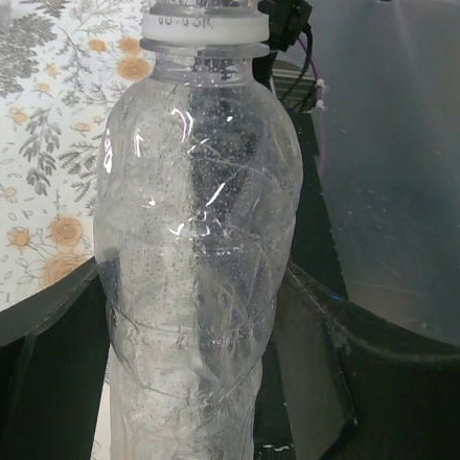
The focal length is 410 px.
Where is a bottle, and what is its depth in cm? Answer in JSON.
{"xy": [200, 177], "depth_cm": 9.2}
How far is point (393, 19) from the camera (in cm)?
64.4
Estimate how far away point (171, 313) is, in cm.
10.2
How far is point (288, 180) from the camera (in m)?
0.10
